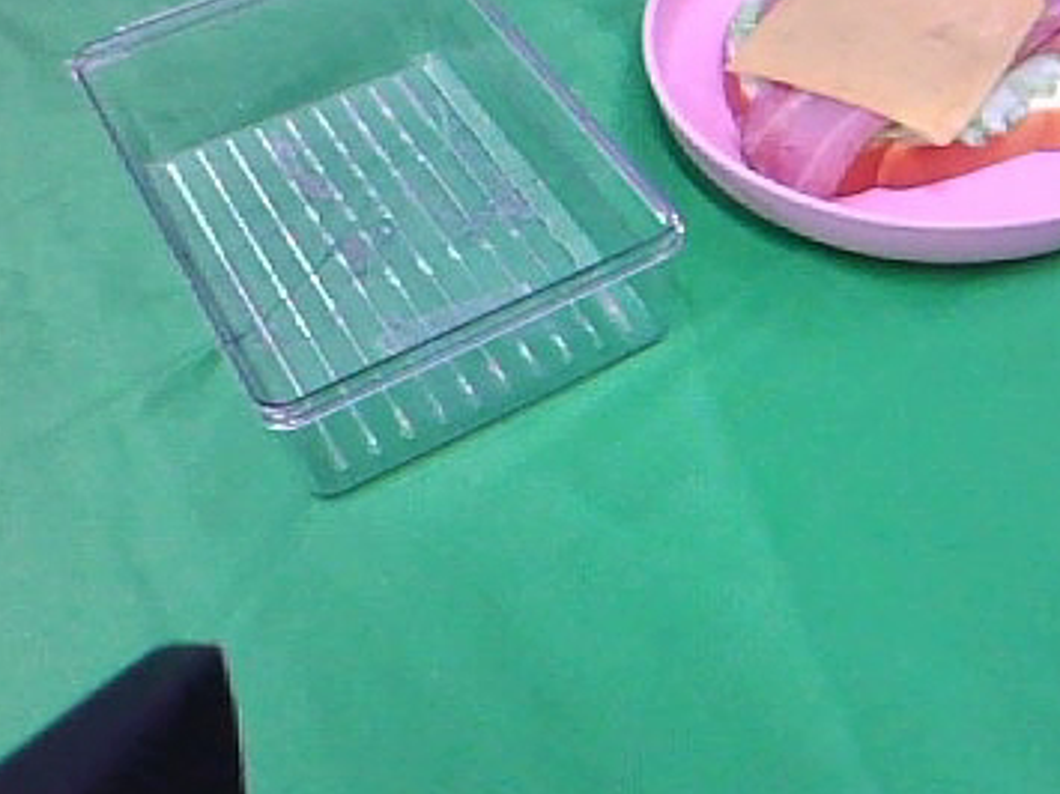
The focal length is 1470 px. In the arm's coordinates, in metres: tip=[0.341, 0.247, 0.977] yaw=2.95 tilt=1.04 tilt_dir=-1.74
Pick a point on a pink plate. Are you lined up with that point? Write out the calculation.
Pink plate: pixel (1028, 207)
Spot straight below the gripper: below the image
Error right in the image ≈ 0.113 m
Error up in the image ≈ 0.297 m
Image right, in the arm's axes = (cos(yaw), sin(yaw)) = (cos(2.95), sin(2.95)) = (-0.982, 0.190)
Image up, in the arm's axes = (-sin(yaw), cos(yaw)) = (-0.190, -0.982)
Move = error right × image right + error up × image up = 0.113 × (-0.982, 0.190) + 0.297 × (-0.190, -0.982) = (-0.167, -0.270) m
Target = tip + move = (0.341, 0.247) + (-0.167, -0.270) = (0.174, -0.023) m
Length of the move = √((-0.167)² + (-0.270)²) = 0.317 m
Lined up (within 0.02 m)? 0.317 ≥ 0.02, so no
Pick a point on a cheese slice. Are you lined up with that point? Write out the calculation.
Cheese slice: pixel (909, 43)
Spot straight below the gripper: below the image
Error right in the image ≈ 0.074 m
Error up in the image ≈ 0.352 m
Image right, in the arm's axes = (cos(yaw), sin(yaw)) = (cos(2.95), sin(2.95)) = (-0.982, 0.190)
Image up, in the arm's axes = (-sin(yaw), cos(yaw)) = (-0.190, -0.982)
Move = error right × image right + error up × image up = 0.074 × (-0.982, 0.190) + 0.352 × (-0.190, -0.982) = (-0.140, -0.332) m
Target = tip + move = (0.341, 0.247) + (-0.140, -0.332) = (0.201, -0.085) m
Length of the move = √((-0.140)² + (-0.332)²) = 0.360 m
Lined up (within 0.02 m)? 0.360 ≥ 0.02, so no
